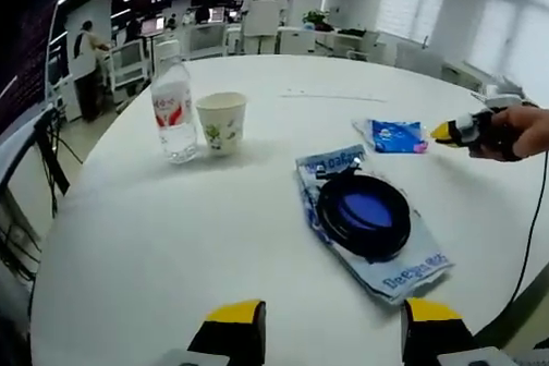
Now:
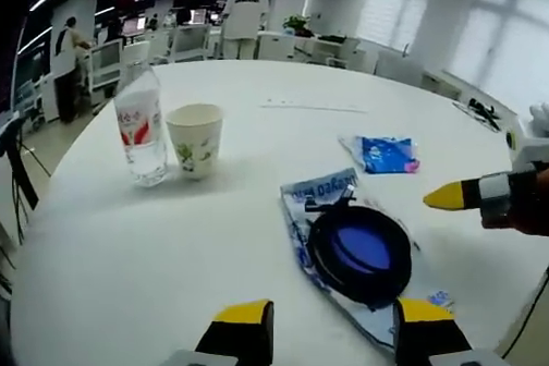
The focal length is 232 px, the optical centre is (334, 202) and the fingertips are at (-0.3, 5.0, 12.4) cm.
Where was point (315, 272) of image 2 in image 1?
[322, 228]
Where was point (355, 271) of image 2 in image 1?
[358, 228]
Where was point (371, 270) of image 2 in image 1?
[374, 227]
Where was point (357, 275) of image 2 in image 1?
[360, 231]
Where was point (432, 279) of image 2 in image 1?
[432, 244]
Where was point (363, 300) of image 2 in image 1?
[364, 254]
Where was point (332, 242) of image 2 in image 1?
[339, 206]
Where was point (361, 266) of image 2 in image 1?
[364, 224]
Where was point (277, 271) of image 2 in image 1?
[288, 231]
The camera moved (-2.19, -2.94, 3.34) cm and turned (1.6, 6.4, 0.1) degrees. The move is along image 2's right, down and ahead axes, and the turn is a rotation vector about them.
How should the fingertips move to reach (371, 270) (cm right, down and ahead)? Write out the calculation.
In image 1: (374, 227)
Lens distortion: small
With the camera's turn undone = (374, 227) rotated by (-1.6, -6.4, -0.1) degrees = (348, 233)
Parallax in y = 233 - 270 = -37 px
Pixels from centre = 233 - 202 = 31 px
Depth = (focal length * move down - pixels from centre * move ahead) / parallax = (232 * (-2.94) - 31 * 3.34) / (-37) = (-682.08 - 103.54) / (-37) = -785.62 / (-37) = 21.2 cm
Right of the camera: about 3.6 cm
Down from the camera: about 6.4 cm
From the fingertips = (right, down, depth) - fingertips = (3.6, 6.4, 21.2) - (-0.3, 5.0, 12.4) = (3.9, 1.4, 8.8) cm
Would the fingertips close on that exact spot? no
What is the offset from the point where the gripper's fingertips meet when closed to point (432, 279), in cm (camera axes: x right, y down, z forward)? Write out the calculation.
In image 1: (432, 244)
Lens distortion: too large to triangulate
Depth by eye: about 23.1 cm
Right of the camera: about 10.9 cm
Down from the camera: about 8.5 cm
From the fingertips = (right, down, depth) - fingertips = (10.9, 8.5, 23.1) - (-0.3, 5.0, 12.4) = (11.2, 3.5, 10.7) cm
Would the fingertips close on that exact spot? no
